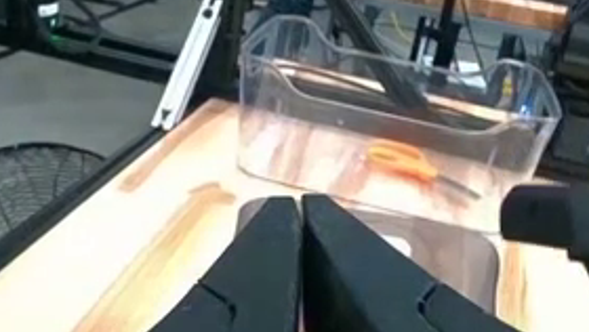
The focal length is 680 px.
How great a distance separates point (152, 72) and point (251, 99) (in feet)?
0.77

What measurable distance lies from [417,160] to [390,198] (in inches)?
1.62

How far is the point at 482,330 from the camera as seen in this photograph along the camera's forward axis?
6.7 cm

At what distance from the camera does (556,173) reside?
2.218 feet

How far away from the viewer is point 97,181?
530mm

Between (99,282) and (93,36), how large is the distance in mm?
459

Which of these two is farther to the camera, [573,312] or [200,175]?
[200,175]

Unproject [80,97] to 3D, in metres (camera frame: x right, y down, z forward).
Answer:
(-0.897, -0.288, 2.808)

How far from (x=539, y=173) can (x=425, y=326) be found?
2.126ft

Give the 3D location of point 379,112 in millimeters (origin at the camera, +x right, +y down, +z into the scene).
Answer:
(66, -43, 547)

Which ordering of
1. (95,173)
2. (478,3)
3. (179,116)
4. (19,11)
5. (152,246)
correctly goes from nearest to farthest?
(152,246) < (95,173) < (179,116) < (19,11) < (478,3)

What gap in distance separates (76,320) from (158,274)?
0.220ft

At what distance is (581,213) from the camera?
0.29 metres

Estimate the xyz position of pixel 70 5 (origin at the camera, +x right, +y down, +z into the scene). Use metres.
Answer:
(-0.276, -0.198, 0.815)

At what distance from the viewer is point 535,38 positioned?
1.64 metres

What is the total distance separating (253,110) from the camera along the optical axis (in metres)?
0.57

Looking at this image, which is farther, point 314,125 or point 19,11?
point 19,11

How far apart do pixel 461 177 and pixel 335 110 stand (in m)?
0.11

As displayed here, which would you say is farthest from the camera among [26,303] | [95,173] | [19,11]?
[19,11]

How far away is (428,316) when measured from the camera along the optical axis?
2.74 inches

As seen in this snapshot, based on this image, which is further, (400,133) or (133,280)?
(400,133)

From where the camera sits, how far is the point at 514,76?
0.61 metres

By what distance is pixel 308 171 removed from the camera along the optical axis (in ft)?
1.91
